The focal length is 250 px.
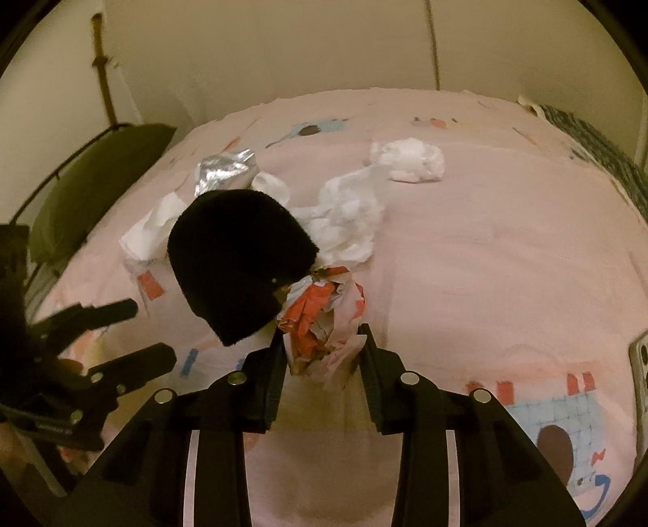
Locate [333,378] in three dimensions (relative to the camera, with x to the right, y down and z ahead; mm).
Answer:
(6, 47, 102)

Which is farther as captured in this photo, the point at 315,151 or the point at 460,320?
the point at 315,151

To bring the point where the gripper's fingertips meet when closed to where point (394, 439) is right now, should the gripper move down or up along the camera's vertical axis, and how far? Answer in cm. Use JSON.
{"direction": "down", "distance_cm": 5.0}

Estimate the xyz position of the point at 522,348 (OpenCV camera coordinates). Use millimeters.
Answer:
(128, 48, 113)

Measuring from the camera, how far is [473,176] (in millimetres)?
231

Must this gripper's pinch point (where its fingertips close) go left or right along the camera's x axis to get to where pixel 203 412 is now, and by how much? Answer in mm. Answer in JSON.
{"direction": "left", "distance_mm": 35}

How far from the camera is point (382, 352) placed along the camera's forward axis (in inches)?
3.82

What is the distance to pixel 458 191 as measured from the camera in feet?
0.71

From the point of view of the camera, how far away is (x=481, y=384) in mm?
108

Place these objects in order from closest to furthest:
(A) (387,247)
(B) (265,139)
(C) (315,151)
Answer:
(A) (387,247) < (C) (315,151) < (B) (265,139)

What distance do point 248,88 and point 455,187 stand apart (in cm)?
81.0

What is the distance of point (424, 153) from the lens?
21.3 centimetres

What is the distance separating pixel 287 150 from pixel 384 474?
1.336 feet

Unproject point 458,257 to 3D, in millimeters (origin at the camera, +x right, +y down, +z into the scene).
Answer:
(105, -10, 168)

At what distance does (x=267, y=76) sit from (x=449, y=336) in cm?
88.8

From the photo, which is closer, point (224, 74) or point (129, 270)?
point (129, 270)

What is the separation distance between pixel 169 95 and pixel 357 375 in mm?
1134

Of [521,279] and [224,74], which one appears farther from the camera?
[224,74]

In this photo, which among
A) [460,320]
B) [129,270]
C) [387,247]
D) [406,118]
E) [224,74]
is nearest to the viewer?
[460,320]

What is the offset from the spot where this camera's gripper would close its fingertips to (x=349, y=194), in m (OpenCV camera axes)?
(0.017, -0.082, 0.014)

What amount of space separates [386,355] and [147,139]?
0.81 m

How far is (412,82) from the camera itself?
57.9 cm

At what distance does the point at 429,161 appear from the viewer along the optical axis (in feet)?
0.70

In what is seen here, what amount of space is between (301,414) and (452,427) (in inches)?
3.38

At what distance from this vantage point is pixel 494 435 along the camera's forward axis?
4.6 cm

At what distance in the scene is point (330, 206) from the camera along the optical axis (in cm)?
16.2

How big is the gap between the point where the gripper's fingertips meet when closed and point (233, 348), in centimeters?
6.9
